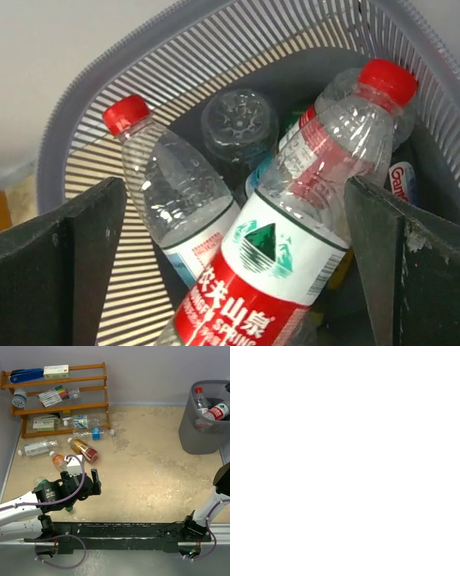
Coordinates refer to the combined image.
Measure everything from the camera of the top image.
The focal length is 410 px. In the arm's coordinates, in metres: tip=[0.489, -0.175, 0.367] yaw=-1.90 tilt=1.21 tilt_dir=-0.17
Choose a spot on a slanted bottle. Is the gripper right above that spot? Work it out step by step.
Slanted bottle: at (303, 229)
Spot straight below the gripper: (293, 206)
Error right in the image ~ 0.005 m
Error up in the image ~ -0.013 m
Image right, in the arm's axes = (cos(yaw), sin(yaw)) = (cos(-1.90), sin(-1.90)) = (-0.323, -0.946)
Image up, in the arm's axes = (-sin(yaw), cos(yaw)) = (0.946, -0.323)
Move = error right * image right + error up * image up = 0.005 * (-0.323, -0.946) + (-0.013) * (0.946, -0.323) = (-0.014, -0.001) m
Goal = tip + move = (0.489, -0.175) + (-0.014, -0.001) = (0.475, -0.176) m
Distance to move = sqrt((-0.014)**2 + (-0.001)**2) = 0.014 m
Lined up (within 0.02 m)? 0.014 < 0.02, so yes
